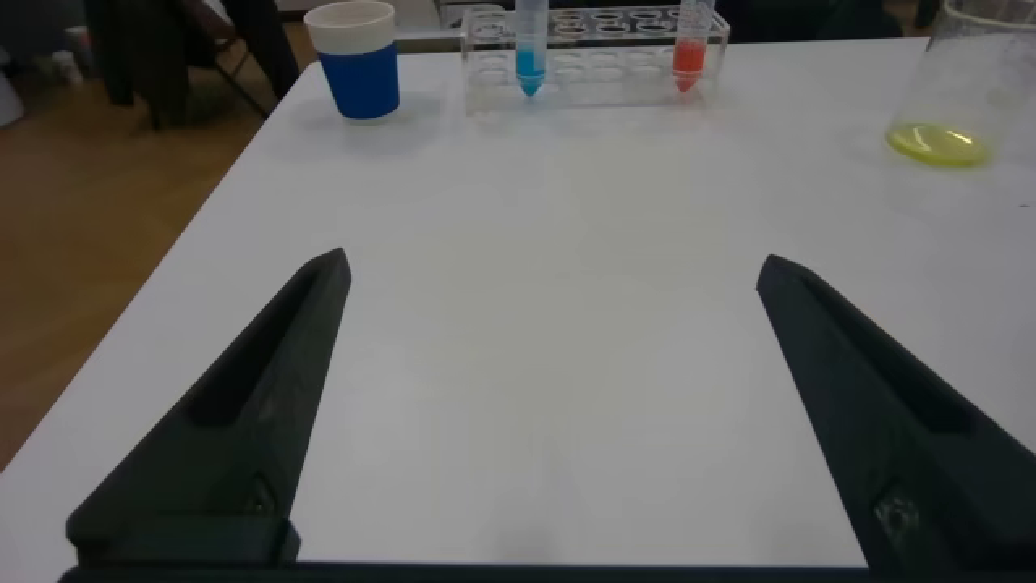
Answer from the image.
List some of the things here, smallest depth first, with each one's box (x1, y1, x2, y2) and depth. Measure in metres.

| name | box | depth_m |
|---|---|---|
| clear beaker | [885, 0, 1036, 167] | 0.364 |
| blue and white cup | [304, 0, 400, 120] | 0.430 |
| test tube | [515, 0, 549, 97] | 0.466 |
| test tube | [673, 0, 715, 92] | 0.475 |
| clear test tube rack | [461, 6, 730, 113] | 0.522 |

